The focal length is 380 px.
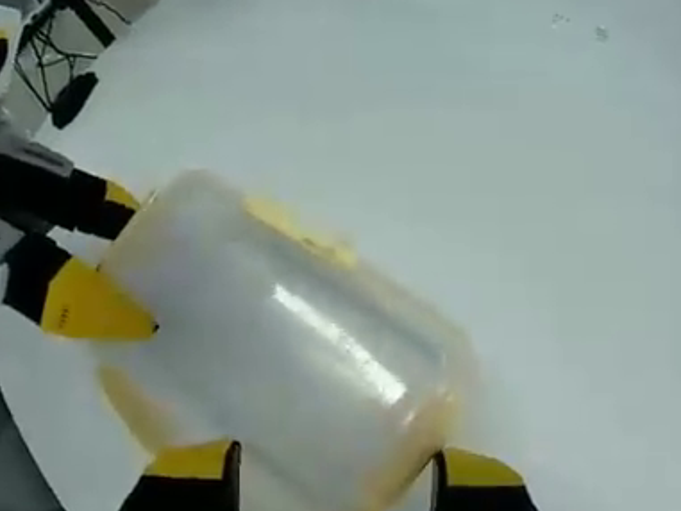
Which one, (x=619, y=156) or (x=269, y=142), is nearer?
(x=619, y=156)

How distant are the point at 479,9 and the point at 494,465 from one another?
36.5 cm

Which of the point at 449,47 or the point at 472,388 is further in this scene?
the point at 449,47

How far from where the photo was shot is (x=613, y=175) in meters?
0.20

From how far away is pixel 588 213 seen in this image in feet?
0.63

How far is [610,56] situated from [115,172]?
0.47 m

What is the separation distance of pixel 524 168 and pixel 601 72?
13.9cm

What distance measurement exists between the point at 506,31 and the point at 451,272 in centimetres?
23.4

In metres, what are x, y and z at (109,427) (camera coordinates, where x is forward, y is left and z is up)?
(0.211, 0.164, -0.123)

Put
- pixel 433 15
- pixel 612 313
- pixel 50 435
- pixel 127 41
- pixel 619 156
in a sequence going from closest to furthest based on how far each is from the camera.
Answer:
pixel 612 313 < pixel 619 156 < pixel 50 435 < pixel 433 15 < pixel 127 41

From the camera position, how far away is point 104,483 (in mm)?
195

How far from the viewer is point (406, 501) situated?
158 millimetres

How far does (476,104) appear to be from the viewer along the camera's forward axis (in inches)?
9.46

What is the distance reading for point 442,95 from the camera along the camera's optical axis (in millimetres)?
251

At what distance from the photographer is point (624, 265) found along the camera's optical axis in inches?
6.83

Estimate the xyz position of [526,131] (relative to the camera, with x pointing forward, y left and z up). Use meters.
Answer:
(0.223, -0.126, 0.084)

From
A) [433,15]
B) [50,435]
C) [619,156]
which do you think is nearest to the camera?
[619,156]

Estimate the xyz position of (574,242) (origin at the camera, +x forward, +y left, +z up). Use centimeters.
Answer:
(18.7, -13.5, 0.8)

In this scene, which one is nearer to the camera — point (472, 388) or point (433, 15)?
point (472, 388)

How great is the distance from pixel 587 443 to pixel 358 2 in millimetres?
417

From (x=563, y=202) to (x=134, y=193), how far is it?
0.33m

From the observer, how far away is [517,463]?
5.98 inches

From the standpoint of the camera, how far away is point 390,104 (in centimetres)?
25.8
